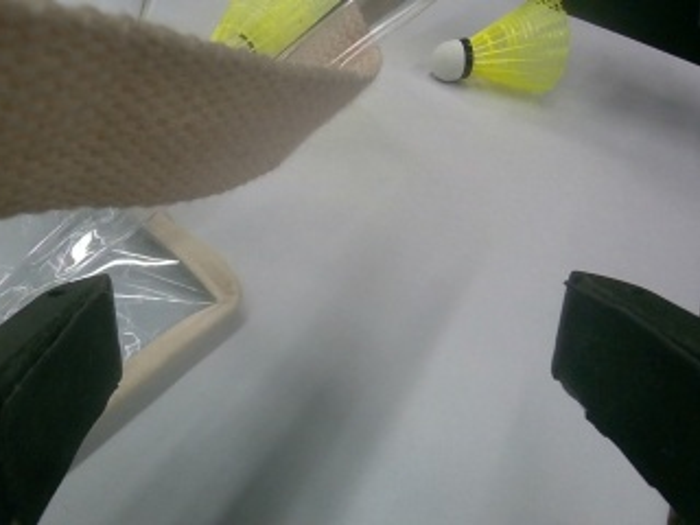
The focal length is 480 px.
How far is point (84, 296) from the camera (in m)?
0.078
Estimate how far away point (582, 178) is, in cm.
28.1
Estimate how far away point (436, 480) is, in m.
0.145
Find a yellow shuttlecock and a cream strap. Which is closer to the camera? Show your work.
Yellow shuttlecock: at (515, 53), depth ~ 31.6 cm
Cream strap: at (16, 106), depth ~ 3.9 cm
Depths: 3.9 < 31.6
Closer: cream strap
